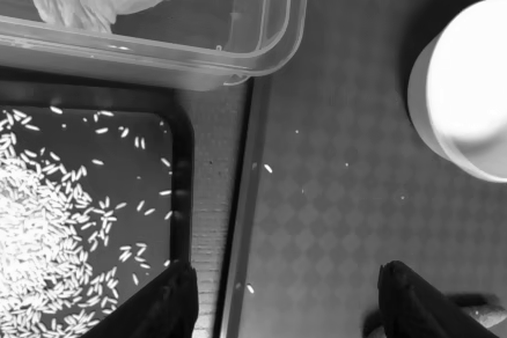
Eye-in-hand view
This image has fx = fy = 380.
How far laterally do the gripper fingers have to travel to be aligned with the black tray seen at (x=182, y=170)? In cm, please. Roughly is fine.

Left: 6 cm.

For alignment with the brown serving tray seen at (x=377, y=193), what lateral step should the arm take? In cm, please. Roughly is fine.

Right: 7 cm.

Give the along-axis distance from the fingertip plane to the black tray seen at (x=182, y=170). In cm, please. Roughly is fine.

About 13 cm.

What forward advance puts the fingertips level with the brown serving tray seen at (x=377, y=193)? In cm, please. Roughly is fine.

About 16 cm.

